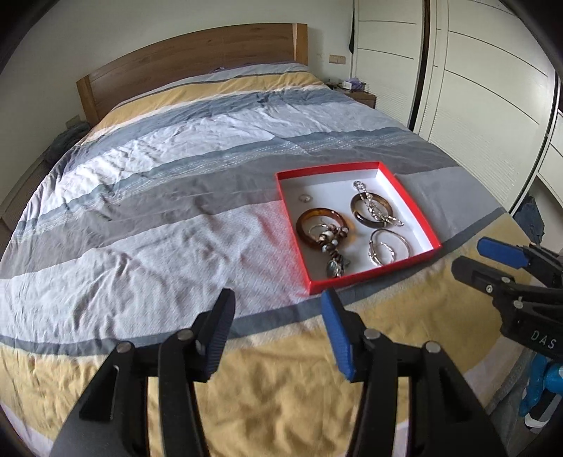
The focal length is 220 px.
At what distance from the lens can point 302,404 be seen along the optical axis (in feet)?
0.565

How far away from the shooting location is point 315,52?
52.91 inches

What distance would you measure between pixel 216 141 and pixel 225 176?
0.215 m

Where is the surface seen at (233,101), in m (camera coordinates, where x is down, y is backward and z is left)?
(-0.636, -0.857, 0.214)

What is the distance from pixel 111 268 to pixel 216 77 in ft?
4.339

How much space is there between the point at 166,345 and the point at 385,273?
0.267 metres

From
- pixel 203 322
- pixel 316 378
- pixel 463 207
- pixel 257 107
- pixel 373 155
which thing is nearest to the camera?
pixel 203 322

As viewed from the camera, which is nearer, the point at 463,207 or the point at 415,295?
the point at 415,295

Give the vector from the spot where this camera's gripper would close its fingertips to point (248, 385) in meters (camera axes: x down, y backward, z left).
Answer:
(0.121, -0.056, 0.031)

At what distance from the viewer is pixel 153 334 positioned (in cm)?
21.6

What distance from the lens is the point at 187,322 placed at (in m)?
0.230

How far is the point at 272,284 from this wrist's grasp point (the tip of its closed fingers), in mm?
141

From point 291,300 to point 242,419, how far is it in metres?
0.155

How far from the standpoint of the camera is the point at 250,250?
11.91 inches

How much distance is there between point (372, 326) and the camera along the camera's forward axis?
22.3cm

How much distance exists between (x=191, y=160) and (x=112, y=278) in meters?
0.349

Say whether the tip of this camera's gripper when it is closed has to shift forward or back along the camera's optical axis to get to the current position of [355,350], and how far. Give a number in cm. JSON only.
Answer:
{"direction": "back", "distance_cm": 6.6}

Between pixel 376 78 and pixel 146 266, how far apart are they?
1.988 metres

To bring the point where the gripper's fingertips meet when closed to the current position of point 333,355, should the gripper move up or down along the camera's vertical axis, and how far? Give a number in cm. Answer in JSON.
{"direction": "down", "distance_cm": 9.6}

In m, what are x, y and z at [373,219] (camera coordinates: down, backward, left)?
(-0.029, -0.330, -0.155)

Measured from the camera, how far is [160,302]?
0.245 meters

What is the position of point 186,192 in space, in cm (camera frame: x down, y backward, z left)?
(-8.8, -39.7, 18.3)

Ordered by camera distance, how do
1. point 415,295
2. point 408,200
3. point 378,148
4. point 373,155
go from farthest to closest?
point 378,148
point 373,155
point 408,200
point 415,295

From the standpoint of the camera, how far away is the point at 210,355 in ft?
0.235

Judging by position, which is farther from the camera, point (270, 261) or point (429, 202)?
point (429, 202)

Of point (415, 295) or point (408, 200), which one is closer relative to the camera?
point (415, 295)

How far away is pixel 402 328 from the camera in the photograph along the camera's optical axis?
215 millimetres
